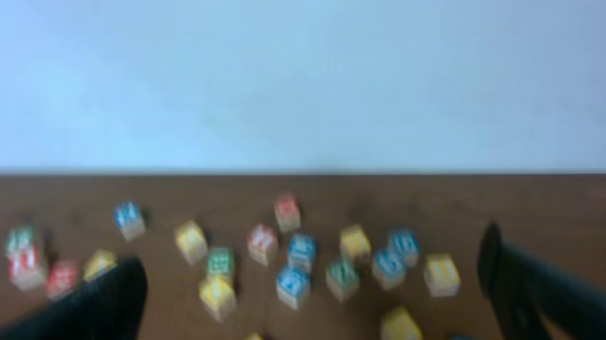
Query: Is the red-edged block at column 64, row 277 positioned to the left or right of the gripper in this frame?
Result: left
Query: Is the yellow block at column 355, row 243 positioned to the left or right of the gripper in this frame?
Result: right
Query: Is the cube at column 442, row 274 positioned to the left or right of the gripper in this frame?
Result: right
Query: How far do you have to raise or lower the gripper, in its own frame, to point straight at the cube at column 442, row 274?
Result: down: 23.1 centimetres
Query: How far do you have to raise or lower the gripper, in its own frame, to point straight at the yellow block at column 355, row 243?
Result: down: 22.1 centimetres
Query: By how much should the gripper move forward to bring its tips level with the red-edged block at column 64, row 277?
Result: 23.3 centimetres
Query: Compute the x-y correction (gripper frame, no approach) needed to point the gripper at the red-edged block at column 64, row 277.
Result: left: 30.0 centimetres, down: 23.6 centimetres
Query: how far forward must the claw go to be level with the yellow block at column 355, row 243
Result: 28.3 centimetres
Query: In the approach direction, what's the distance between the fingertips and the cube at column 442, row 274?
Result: 23.6 centimetres
